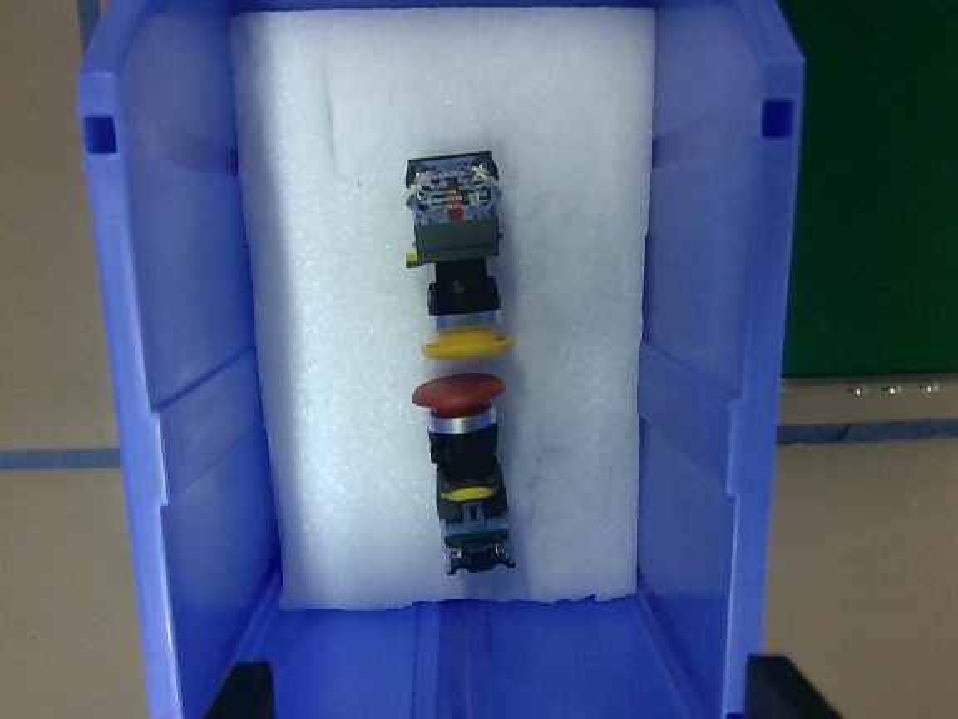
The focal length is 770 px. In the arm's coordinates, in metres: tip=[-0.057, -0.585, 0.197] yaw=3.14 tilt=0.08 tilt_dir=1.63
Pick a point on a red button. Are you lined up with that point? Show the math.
Red button: at (466, 475)
Where the gripper would land: (474, 470)
Error right in the image ≈ -0.004 m
Error up in the image ≈ -0.002 m
Image right, in the arm's axes = (cos(yaw), sin(yaw)) = (cos(3.14), sin(3.14)) = (-1.000, 0.002)
Image up, in the arm's axes = (-sin(yaw), cos(yaw)) = (-0.002, -1.000)
Move = error right × image right + error up × image up = -0.004 × (-1.000, 0.002) + (-0.002) × (-0.002, -1.000) = (0.004, 0.002) m
New position = tip + move = (-0.057, -0.585) + (0.004, 0.002) = (-0.053, -0.583) m
Distance to move = √(0.004² + 0.002²) = 0.004 m
Lined up (within 0.02 m)? 0.004 < 0.02, so yes
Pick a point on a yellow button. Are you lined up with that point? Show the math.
Yellow button: at (456, 265)
Where the gripper would land: (474, 470)
Error right in the image ≈ -0.006 m
Error up in the image ≈ 0.082 m
Image right, in the arm's axes = (cos(yaw), sin(yaw)) = (cos(3.14), sin(3.14)) = (-1.000, 0.002)
Image up, in the arm's axes = (-sin(yaw), cos(yaw)) = (-0.002, -1.000)
Move = error right × image right + error up × image up = -0.006 × (-1.000, 0.002) + 0.082 × (-0.002, -1.000) = (0.006, -0.082) m
New position = tip + move = (-0.057, -0.585) + (0.006, -0.082) = (-0.051, -0.667) m
Distance to move = √(0.006² + (-0.082)²) = 0.082 m
Lined up (within 0.02 m)? 0.082 ≥ 0.02, so no
